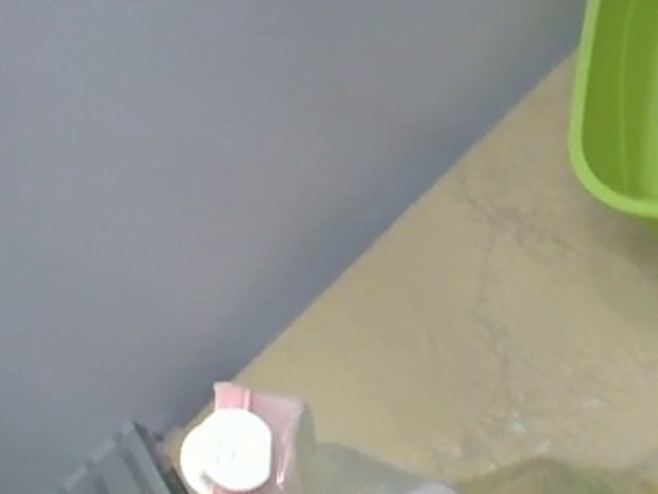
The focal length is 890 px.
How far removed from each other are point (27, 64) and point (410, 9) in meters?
0.24

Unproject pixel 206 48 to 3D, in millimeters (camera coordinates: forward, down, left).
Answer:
(562, -116, 70)

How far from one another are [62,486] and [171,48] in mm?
340

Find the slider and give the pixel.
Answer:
(228, 449)

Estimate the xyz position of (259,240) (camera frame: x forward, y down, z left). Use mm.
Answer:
(649, -3, 47)

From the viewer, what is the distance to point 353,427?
0.58 meters

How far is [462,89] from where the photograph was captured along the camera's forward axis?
0.66 metres

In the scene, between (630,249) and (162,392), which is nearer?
(630,249)

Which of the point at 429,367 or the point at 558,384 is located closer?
the point at 558,384

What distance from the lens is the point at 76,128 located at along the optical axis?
55.3cm

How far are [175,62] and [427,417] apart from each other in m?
0.26

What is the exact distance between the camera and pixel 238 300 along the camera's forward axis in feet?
2.19

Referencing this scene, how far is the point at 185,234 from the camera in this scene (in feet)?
2.04

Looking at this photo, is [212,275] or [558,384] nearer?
[558,384]

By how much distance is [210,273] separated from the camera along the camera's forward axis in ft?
2.12

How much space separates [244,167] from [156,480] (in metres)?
0.23

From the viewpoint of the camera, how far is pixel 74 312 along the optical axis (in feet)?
2.02

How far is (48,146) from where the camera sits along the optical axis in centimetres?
55.1
